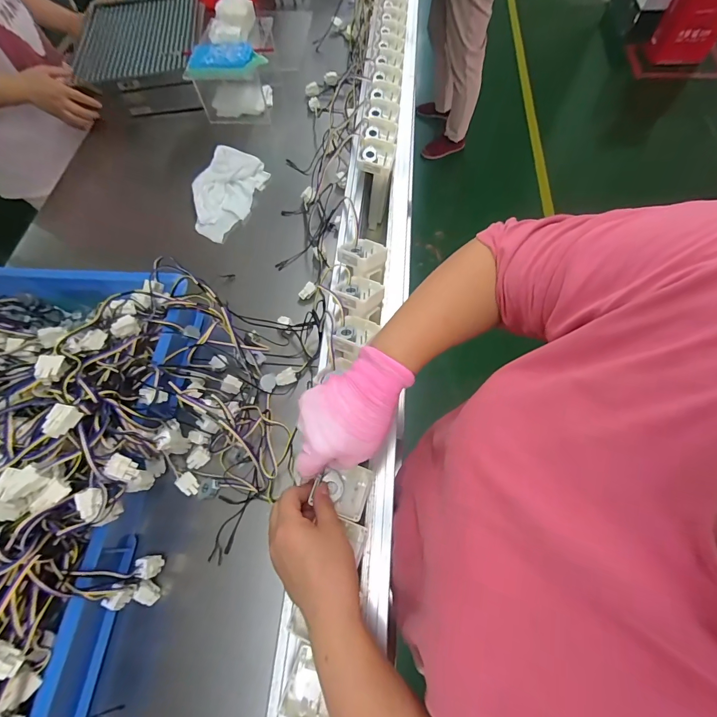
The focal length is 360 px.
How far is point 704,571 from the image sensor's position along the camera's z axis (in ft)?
0.496

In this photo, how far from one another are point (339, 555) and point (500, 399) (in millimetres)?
178

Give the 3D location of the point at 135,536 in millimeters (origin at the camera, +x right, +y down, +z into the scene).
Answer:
(-305, 244, 495)

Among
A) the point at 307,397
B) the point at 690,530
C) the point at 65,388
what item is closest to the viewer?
the point at 690,530

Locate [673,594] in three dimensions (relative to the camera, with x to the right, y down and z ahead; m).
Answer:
(0.133, 0.100, 0.155)

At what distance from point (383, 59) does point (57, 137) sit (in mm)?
826

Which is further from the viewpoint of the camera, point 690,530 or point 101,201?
point 101,201

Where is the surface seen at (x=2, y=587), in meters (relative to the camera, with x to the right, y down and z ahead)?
(-0.332, 0.213, 0.337)

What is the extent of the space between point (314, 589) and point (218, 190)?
776mm

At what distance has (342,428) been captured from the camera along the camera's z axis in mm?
306

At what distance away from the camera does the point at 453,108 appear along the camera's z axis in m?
1.829

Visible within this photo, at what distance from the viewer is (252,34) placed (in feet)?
2.708

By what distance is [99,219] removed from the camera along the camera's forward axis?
104.1 cm

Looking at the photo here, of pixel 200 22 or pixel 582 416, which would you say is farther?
pixel 200 22

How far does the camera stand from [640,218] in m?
0.241

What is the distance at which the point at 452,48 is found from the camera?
61.00 inches

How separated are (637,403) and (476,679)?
17.2 cm

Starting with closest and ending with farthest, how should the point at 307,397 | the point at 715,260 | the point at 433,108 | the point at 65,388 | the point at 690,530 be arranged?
the point at 690,530
the point at 715,260
the point at 307,397
the point at 65,388
the point at 433,108

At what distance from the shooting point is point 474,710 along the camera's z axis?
192mm

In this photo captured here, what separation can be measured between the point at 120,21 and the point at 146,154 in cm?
42.6

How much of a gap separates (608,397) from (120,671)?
610 mm

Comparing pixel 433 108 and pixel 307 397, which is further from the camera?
pixel 433 108

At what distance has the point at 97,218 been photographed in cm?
104.0
